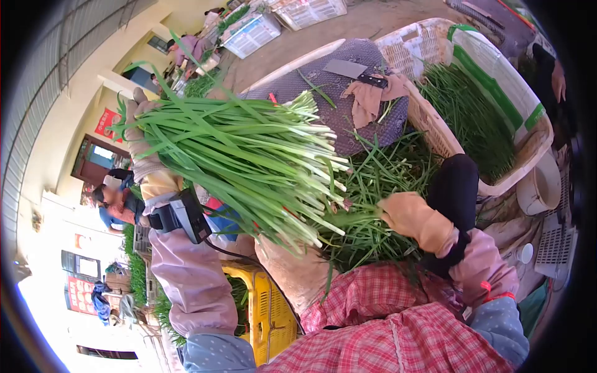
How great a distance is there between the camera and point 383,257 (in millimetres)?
410

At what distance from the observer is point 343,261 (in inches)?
20.17

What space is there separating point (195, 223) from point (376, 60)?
2.244 feet

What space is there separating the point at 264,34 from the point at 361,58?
1772 millimetres

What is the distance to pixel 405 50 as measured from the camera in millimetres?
573

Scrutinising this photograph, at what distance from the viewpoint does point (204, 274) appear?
0.754 ft

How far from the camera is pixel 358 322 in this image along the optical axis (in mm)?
267

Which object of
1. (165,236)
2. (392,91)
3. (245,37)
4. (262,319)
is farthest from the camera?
(245,37)

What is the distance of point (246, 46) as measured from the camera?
1.778 metres

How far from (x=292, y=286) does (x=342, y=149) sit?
37.4 centimetres

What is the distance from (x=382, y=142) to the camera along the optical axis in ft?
1.442

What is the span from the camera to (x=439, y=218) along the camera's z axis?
24.2 centimetres

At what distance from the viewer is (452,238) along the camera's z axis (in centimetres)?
20.9

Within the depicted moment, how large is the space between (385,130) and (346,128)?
0.109 metres

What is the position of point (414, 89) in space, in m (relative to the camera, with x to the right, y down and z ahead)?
(0.352, -0.268, 0.423)

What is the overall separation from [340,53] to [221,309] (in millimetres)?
820

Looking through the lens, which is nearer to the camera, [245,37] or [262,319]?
[262,319]

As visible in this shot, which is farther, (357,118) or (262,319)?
(262,319)

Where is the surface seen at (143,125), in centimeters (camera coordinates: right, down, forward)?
(-19.1, -7.2, 18.2)

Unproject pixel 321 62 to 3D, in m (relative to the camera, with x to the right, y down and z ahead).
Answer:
(0.111, -0.465, 0.631)

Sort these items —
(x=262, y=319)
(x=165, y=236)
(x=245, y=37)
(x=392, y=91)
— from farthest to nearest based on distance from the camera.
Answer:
1. (x=245, y=37)
2. (x=262, y=319)
3. (x=392, y=91)
4. (x=165, y=236)

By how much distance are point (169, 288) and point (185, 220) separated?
0.106 m
